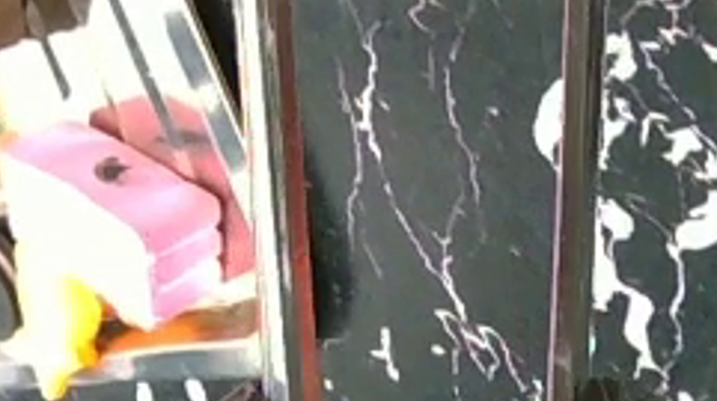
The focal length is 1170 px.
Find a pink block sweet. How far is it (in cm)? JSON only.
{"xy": [99, 212], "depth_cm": 32.0}
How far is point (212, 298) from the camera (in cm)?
34.9
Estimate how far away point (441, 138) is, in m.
0.27
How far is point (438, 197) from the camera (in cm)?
27.7
